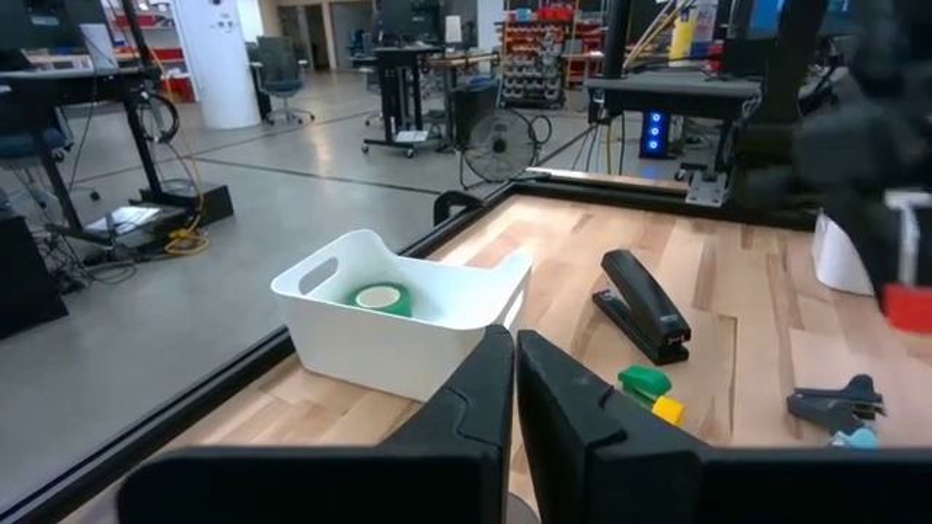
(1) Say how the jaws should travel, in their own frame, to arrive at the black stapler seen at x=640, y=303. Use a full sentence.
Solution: The TCP reaches the black stapler seen at x=640, y=303 after a tool-frame translation of 14.2 cm right, 12.1 cm down and 29.1 cm forward.
